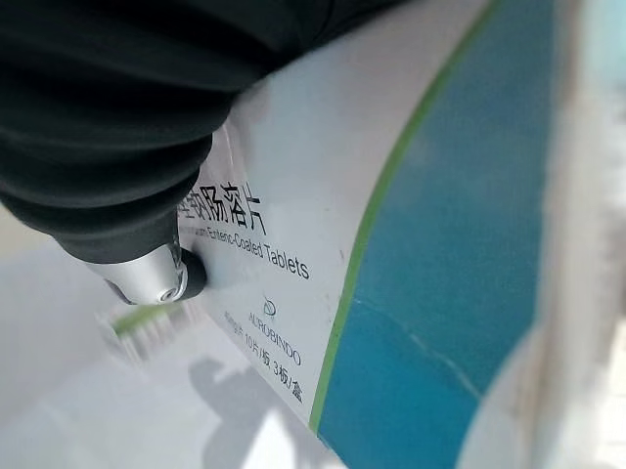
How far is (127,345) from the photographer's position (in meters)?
0.254
